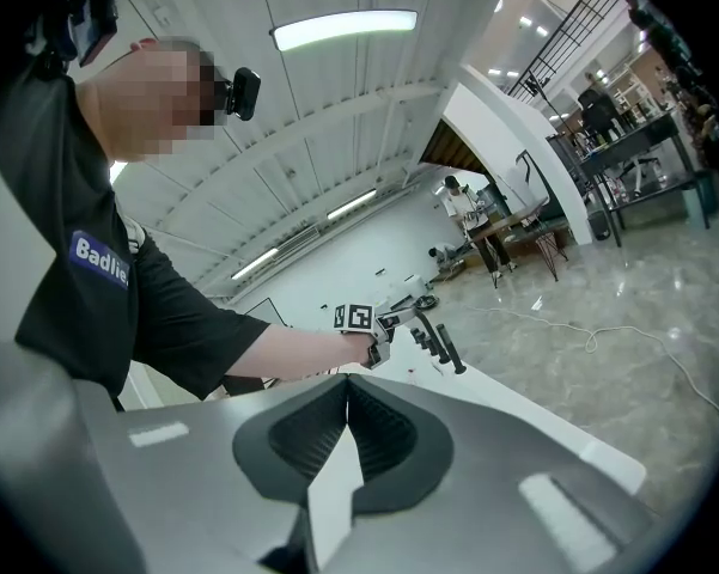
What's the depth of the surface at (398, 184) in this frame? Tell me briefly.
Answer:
Roughly 4.52 m from the viewpoint.
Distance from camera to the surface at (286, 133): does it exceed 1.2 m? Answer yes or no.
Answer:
yes
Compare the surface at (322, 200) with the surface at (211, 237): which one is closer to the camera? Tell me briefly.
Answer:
The surface at (211, 237), I think.
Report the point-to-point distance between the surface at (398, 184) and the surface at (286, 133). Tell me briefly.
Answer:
About 3.73 m, straight-line.
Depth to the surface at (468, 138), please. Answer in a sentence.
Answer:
The depth is 2.17 m.
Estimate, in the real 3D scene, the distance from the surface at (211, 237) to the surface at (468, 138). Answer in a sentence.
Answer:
That's roughly 4.53 m.
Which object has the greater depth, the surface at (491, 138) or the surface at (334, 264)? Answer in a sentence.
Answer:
I'd go with the surface at (334, 264).
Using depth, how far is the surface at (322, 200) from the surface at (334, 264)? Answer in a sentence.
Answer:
It comes to 1.78 m.
